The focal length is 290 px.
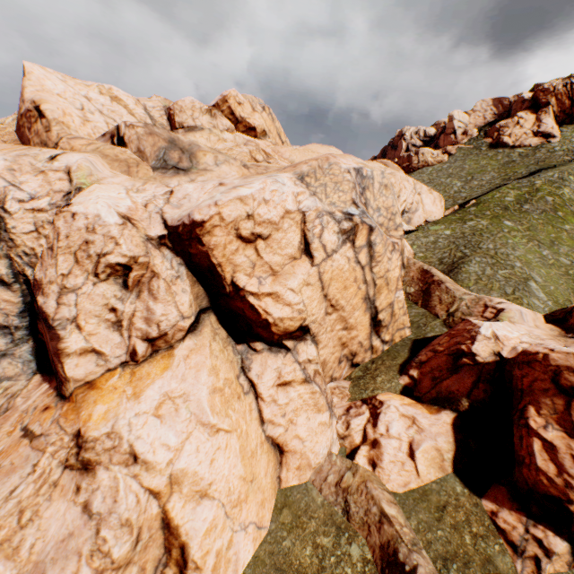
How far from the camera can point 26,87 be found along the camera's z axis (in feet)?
79.1

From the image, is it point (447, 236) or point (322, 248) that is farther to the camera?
point (447, 236)

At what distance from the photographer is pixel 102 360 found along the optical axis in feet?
49.1

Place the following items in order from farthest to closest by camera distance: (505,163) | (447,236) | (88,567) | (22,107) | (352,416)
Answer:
(505,163), (447,236), (22,107), (352,416), (88,567)

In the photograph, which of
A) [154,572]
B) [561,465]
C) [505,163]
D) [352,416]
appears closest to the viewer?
[154,572]

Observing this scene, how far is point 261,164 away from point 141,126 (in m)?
10.0

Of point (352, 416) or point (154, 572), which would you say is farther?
point (352, 416)

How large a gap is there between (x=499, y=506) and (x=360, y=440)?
21.8ft

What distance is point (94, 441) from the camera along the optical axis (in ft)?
39.7

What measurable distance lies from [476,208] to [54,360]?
49.4 meters

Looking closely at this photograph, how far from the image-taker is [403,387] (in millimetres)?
20406

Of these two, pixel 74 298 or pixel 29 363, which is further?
pixel 29 363

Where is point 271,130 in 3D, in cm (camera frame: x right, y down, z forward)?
(-227, -2266, 4156)

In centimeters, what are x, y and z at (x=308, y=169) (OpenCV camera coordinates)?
(149, -835, 2033)

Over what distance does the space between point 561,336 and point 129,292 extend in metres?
29.5

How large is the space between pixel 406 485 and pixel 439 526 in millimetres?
1937

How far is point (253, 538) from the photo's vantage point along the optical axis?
12930 mm

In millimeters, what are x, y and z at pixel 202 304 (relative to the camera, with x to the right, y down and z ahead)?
(-5034, 1039, 17047)

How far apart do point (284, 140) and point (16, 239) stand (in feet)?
124

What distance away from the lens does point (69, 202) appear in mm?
17391

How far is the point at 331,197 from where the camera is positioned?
19.2 m

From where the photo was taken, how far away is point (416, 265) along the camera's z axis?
104 ft

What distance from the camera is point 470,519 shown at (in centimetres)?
1309
